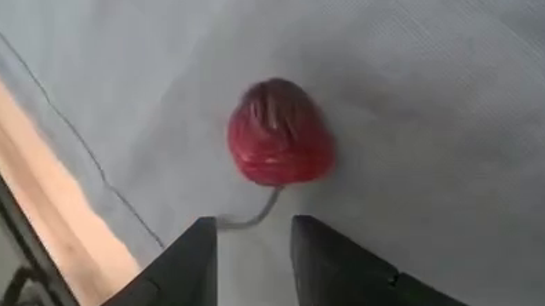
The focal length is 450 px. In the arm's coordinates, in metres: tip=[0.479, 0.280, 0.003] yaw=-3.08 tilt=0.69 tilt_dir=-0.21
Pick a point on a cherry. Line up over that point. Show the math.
Cherry: at (279, 131)
Spot straight below the gripper: (273, 222)
Offset right in the picture ≈ 0.010 m
Offset up in the picture ≈ 0.025 m
Picture right, in the arm's axes = (cos(yaw), sin(yaw)) = (cos(-3.08), sin(-3.08)) = (-0.998, -0.062)
Picture up, in the arm's axes = (-sin(yaw), cos(yaw)) = (0.062, -0.998)
Move = offset right · picture right + offset up · picture up = 0.010 · (-0.998, -0.062) + 0.025 · (0.062, -0.998) = (-0.008, -0.026) m
Goal = tip + move = (0.479, 0.280) + (-0.008, -0.026) = (0.471, 0.254) m
Length of the move = √((-0.008)² + (-0.026)²) = 0.027 m
Lined up already (within 0.02 m)? 0.027 ≥ 0.02, so no
